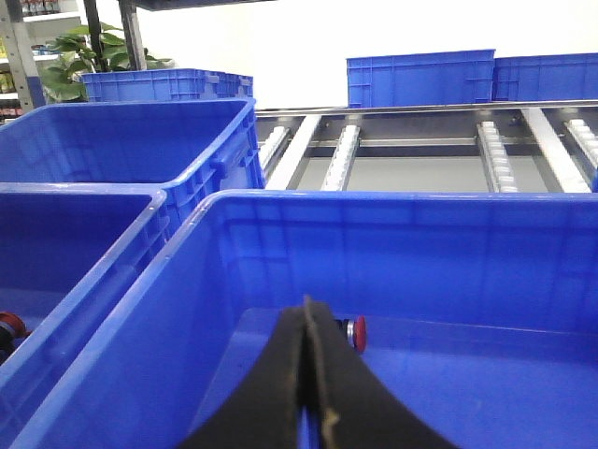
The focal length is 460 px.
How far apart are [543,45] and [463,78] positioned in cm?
85.0

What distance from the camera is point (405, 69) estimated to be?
1.390 metres

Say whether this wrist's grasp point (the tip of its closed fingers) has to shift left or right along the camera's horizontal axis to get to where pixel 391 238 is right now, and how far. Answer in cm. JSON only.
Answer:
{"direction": "right", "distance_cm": 9.4}

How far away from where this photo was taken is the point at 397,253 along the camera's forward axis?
0.476 meters

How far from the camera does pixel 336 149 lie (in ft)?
3.341

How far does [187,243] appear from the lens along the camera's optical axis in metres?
0.426

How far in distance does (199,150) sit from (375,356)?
0.510 meters

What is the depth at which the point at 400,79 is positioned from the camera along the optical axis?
1403 millimetres

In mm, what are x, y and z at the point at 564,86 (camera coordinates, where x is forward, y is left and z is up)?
(1599, -925, 438)

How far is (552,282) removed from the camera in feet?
1.489

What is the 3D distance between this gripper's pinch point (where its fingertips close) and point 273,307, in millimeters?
446

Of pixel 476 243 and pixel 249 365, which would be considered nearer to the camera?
pixel 476 243

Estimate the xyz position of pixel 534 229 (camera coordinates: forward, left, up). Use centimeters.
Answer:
(42.9, -22.1, -1.5)

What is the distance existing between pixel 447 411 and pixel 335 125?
2.610 feet

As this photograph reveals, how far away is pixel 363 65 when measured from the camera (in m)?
1.415

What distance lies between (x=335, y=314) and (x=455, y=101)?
1059 mm

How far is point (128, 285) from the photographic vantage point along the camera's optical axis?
42.5 cm

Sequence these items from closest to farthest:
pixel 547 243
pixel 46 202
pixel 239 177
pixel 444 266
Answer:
pixel 547 243
pixel 444 266
pixel 46 202
pixel 239 177

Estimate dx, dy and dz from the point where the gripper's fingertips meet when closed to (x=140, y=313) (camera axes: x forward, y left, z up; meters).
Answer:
(0.238, 0.122, -0.045)

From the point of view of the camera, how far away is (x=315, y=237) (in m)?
0.487

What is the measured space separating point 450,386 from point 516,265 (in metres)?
0.134

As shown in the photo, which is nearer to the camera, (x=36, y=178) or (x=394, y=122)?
(x=36, y=178)

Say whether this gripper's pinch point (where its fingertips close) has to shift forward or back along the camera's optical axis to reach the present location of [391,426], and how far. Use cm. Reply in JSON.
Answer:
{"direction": "back", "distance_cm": 5.1}

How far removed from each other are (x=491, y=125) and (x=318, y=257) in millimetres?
706

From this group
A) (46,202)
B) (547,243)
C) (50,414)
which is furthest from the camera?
(46,202)

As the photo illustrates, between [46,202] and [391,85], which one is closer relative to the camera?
[46,202]

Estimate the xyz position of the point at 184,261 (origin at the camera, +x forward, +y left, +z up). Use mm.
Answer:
(420, 102, -43)
